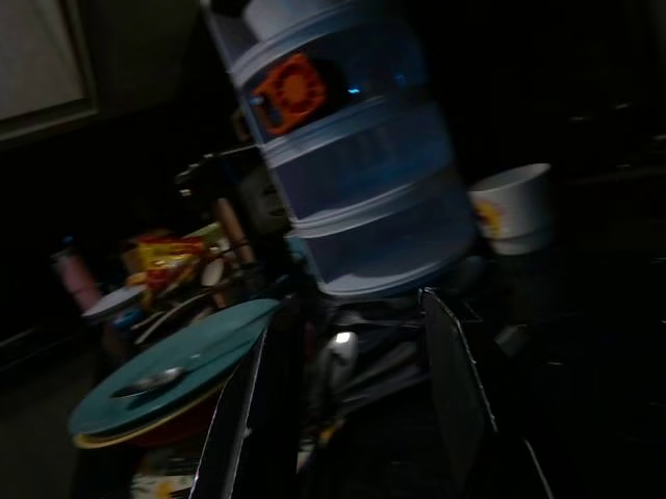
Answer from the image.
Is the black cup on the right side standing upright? It looks upright, but it's white, not black.
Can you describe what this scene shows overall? A dark, cluttered surface is seen at a tilt, with a large blue water jug standing behind the gripper's two dark fingers. To the left, a spoon lies on a teal plate stacked on others, with utensils and colorful packets behind it. A pale cup with a yellow and red design sits to the right of the jug.
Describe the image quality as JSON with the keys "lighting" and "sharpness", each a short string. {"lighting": "very dim", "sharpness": "blurry"}
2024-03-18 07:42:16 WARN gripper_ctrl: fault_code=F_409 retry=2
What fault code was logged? F_409
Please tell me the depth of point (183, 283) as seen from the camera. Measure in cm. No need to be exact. 107
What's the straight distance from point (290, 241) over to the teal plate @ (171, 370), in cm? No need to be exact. 38
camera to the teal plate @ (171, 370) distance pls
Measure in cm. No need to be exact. 40
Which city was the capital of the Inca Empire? Cusco was the capital of the Inca Empire.
